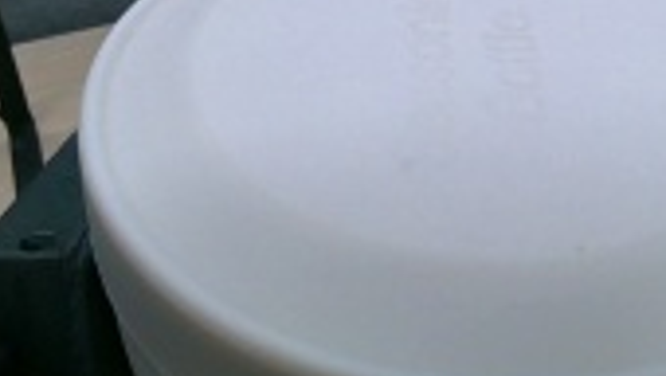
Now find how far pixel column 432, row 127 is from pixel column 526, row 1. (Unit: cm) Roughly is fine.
About 2 centimeters.

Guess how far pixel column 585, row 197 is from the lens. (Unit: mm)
About 63 millimeters.

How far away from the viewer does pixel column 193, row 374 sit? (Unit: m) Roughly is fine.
About 0.06 meters.

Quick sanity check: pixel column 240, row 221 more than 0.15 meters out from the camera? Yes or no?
No.

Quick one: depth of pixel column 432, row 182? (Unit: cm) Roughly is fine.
About 6 centimeters.

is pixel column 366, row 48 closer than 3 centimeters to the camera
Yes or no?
No.

